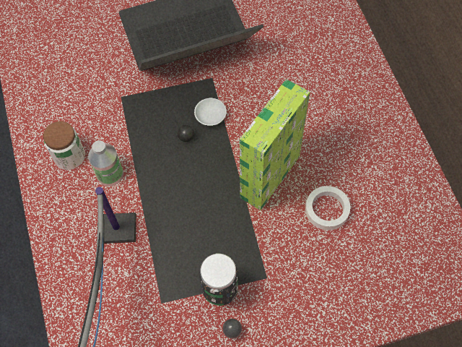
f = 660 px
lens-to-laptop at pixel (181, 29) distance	6.0 feet
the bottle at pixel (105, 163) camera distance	5.0 feet
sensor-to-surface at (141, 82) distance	5.8 feet
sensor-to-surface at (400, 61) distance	8.5 feet
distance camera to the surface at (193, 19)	6.0 feet
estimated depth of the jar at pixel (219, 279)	4.5 feet
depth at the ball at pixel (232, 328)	4.7 feet
